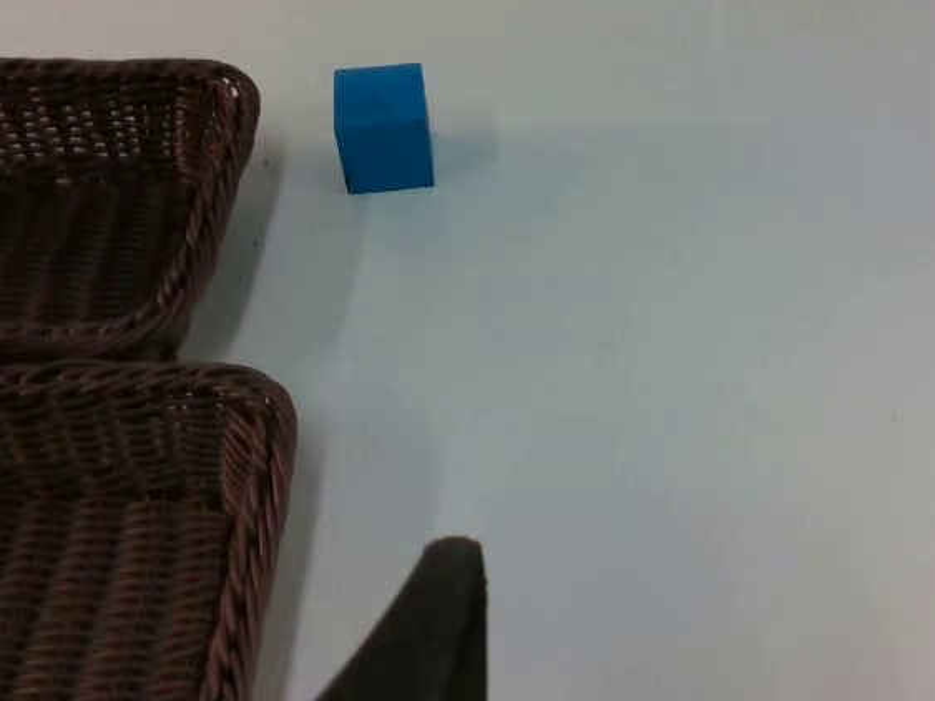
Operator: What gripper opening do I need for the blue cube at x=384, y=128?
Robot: about 0.048 m
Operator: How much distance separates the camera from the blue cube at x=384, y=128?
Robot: about 0.539 m
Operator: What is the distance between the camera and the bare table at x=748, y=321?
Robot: about 0.501 m
